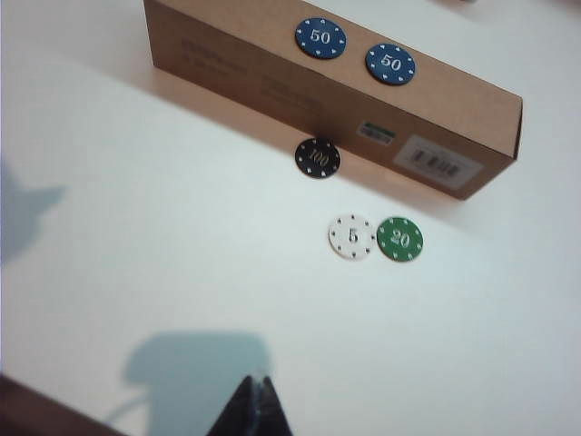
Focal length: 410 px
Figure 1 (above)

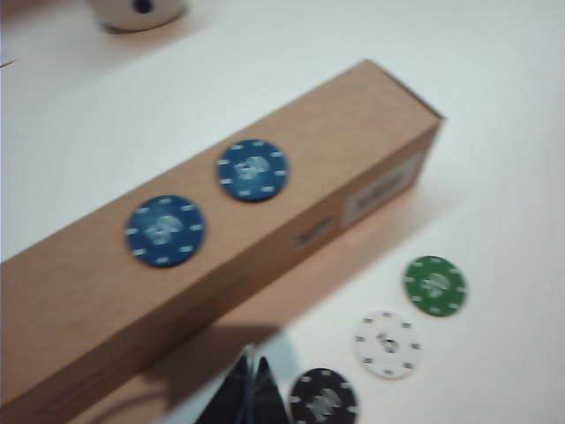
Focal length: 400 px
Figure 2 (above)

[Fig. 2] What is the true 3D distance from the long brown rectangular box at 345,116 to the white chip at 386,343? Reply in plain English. Somewhere around 0.136 m.
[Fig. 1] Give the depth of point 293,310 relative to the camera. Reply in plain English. Roughly 0.293 m.
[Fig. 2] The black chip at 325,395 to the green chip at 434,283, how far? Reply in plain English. It comes to 0.096 m.
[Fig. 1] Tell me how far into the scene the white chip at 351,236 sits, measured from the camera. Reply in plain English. Close to 0.324 m.
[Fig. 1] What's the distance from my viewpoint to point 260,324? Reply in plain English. It's about 0.285 m away.
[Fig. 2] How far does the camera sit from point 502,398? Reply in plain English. That's 0.226 m.
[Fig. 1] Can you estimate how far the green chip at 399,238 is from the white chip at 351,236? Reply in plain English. Looks like 0.040 m.
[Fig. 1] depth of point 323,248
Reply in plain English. Around 0.316 m.
